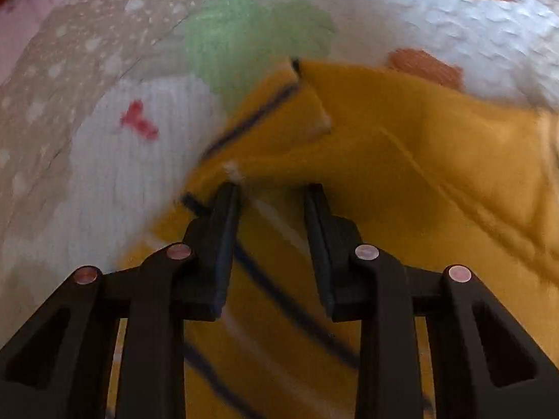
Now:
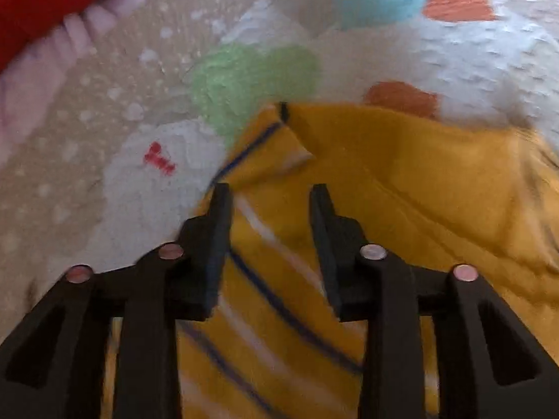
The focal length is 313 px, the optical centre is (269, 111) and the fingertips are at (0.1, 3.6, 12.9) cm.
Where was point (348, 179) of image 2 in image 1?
[374, 151]
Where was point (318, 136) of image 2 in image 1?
[340, 102]
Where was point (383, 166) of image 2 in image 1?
[413, 137]
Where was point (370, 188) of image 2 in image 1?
[399, 161]
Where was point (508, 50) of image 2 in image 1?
[525, 32]
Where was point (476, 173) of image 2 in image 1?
[508, 152]
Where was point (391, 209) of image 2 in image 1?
[424, 183]
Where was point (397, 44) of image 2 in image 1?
[415, 12]
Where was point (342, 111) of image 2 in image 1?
[366, 75]
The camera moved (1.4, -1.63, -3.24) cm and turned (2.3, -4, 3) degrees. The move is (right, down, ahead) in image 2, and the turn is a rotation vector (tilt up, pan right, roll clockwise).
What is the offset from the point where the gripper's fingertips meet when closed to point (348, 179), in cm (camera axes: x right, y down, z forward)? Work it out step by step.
Same point in image 1: (374, 151)
Lens distortion: small
Corrected for the turn = (374, 151) rotated by (-2.3, 4, -3) degrees = (402, 159)
Disparity in x = 402 − 348 = 54 px
Pixels from centre = 402 − 269 = 133 px
Depth = (focal length × move right − pixels from centre × move ahead) ÷ disparity = (313 × 1.4 − 133 × (-3.24)) ÷ 54 = (438.2 − (-430.92)) ÷ 54 = 869.12 ÷ 54 = 16.1 cm
Right of the camera ≈ 4.3 cm
Down from the camera ≈ 3.7 cm
From the fingertips = (right, down, depth) − fingertips = (4.3, 3.7, 16.1) − (0.1, 3.6, 12.9) = (4.2, 0.1, 3.2) cm
Between the fingers? no
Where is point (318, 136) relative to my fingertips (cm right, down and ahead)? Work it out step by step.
Same point in image 1: (340, 102)
Lens distortion: small
Corrected for the turn = (340, 102) rotated by (-2.3, 4, -3) degrees = (363, 110)
Disparity in x = 363 − 318 = 45 px
Pixels from centre = 363 − 269 = 94 px
Depth = (focal length × move right − pixels from centre × move ahead) ÷ disparity = (313 × 1.4 − 94 × (-3.24)) ÷ 45 = (438.2 − (-304.56)) ÷ 45 = 742.76 ÷ 45 = 16.5 cm
Right of the camera = (x − centre x) × depth ÷ focal length = (318 − 269) × 16.5 ÷ 313 = 2.6 cm
Down from the camera = (y − centre y) × depth ÷ focal length = (136 − 111) × 16.5 ÷ 313 = 1.3 cm
From the fingertips = (right, down, depth) − fingertips = (2.6, 1.3, 16.5) − (0.1, 3.6, 12.9) = (2.5, -2.3, 3.6) cm
Between the fingers? no
